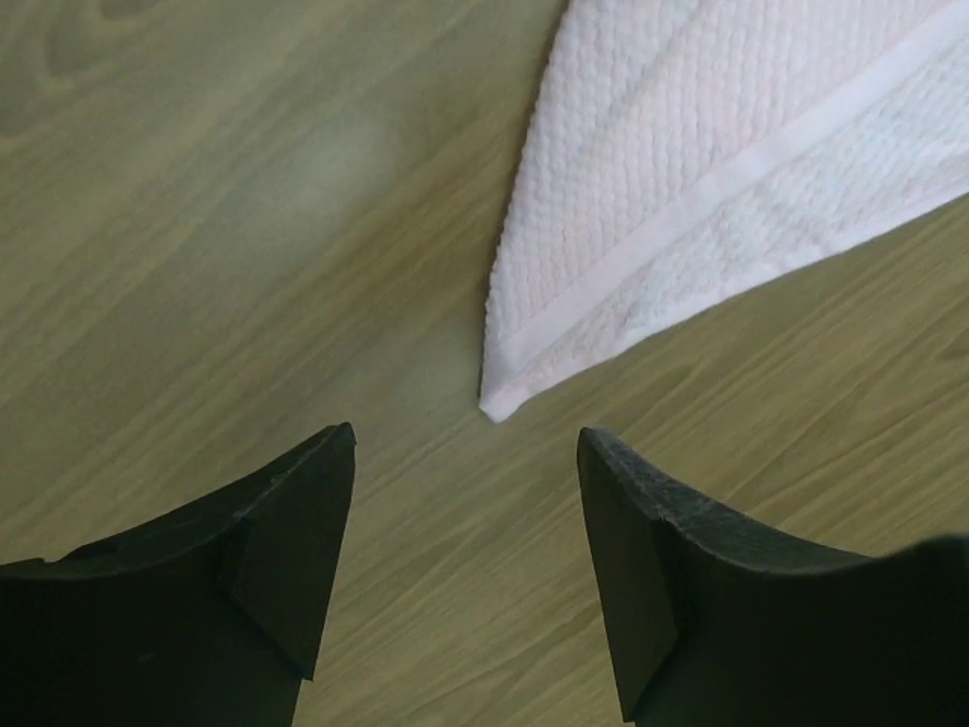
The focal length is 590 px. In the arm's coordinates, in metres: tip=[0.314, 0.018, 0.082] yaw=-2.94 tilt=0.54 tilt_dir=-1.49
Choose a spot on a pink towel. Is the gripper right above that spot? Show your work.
Pink towel: at (718, 144)
Going straight down, the gripper lands at: (458, 347)
Gap right in the picture ≈ 0.090 m
Gap up in the picture ≈ 0.069 m
Picture right, in the arm's axes = (cos(yaw), sin(yaw)) = (cos(-2.94), sin(-2.94)) = (-0.980, -0.200)
Picture up, in the arm's axes = (-sin(yaw), cos(yaw)) = (0.200, -0.980)
Move = gap right × picture right + gap up × picture up = 0.090 × (-0.980, -0.200) + 0.069 × (0.200, -0.980) = (-0.074, -0.086) m
Target = tip + move = (0.314, 0.018) + (-0.074, -0.086) = (0.240, -0.068) m
Distance to move = √((-0.074)² + (-0.086)²) = 0.113 m
Lined up (within 0.02 m)? 0.113 ≥ 0.02, so no
